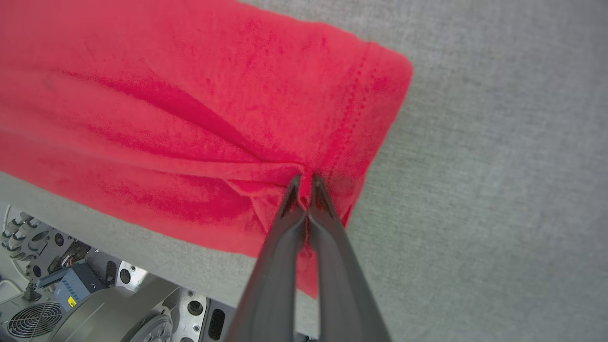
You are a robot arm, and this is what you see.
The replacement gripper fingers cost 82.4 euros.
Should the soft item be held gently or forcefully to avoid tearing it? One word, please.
Gently
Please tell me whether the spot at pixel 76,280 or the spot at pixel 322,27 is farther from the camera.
The spot at pixel 76,280
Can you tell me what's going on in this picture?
A two-fingered gripper is pinching a piece of red fabric that lies on a grey surface, with some machinery visible in the lower left corner.
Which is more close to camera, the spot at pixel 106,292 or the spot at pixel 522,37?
The spot at pixel 522,37
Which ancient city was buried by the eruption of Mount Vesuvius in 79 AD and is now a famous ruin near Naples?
It was Pompeii.
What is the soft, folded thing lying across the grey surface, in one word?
Fabric
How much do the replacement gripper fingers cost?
They cost 82.4 euros.
